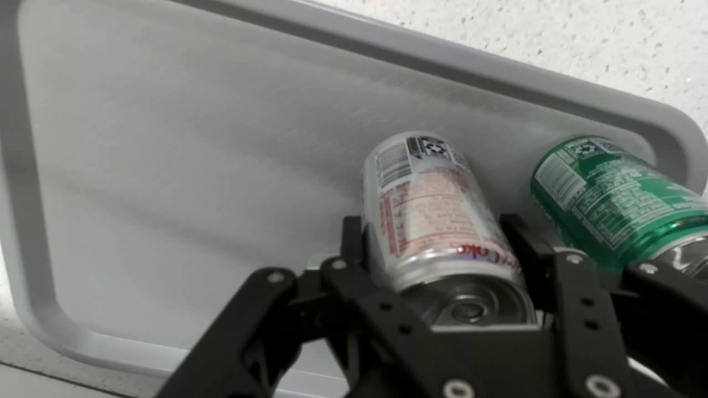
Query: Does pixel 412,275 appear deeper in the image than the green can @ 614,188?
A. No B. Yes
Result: A
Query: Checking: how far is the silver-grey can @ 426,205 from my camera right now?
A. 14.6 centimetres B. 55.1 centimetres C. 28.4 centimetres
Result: A
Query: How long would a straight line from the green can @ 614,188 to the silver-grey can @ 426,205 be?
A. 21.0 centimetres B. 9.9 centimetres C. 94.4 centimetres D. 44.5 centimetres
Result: B
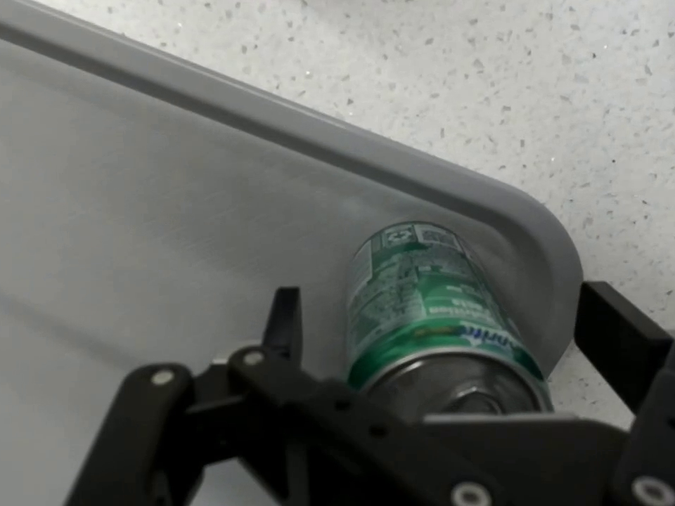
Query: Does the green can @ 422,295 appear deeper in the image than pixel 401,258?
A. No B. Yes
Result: A
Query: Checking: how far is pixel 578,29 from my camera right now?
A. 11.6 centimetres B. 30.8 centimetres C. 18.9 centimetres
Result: C
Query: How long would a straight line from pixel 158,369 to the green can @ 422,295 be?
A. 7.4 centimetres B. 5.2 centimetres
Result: A
